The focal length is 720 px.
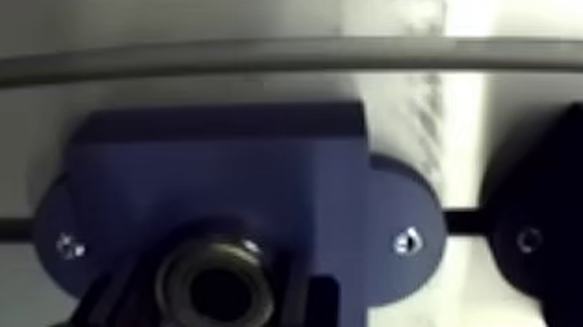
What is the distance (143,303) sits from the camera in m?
0.166

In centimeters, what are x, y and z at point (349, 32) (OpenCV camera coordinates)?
(1.5, -3.3, 17.9)

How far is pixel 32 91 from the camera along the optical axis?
190 millimetres

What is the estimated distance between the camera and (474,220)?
7.95 inches

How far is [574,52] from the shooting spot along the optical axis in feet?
0.600

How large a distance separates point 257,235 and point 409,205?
0.042m

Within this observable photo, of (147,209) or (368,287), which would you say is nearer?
(147,209)

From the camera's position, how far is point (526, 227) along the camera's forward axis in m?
0.191

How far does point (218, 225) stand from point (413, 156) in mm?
57

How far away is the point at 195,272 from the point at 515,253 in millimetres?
90

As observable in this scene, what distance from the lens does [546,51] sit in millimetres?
184

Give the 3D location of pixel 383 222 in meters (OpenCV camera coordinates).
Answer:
(0.025, 0.016, 0.190)

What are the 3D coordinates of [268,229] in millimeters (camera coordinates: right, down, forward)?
(-6, 16, 177)

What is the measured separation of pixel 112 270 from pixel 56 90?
0.054 metres

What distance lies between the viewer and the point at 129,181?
17.3 cm

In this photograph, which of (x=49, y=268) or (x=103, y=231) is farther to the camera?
(x=49, y=268)

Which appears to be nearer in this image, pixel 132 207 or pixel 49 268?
pixel 132 207

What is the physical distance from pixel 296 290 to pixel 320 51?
2.51 inches

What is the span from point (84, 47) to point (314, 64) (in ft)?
0.203

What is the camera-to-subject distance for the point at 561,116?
0.185m

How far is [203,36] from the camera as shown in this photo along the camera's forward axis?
18.1 cm
